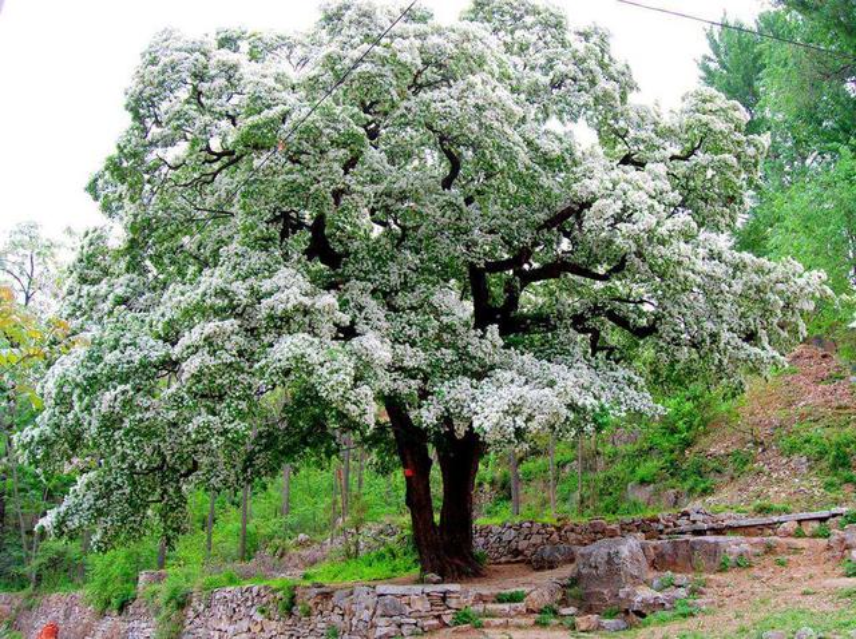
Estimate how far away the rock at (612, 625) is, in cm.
965.6
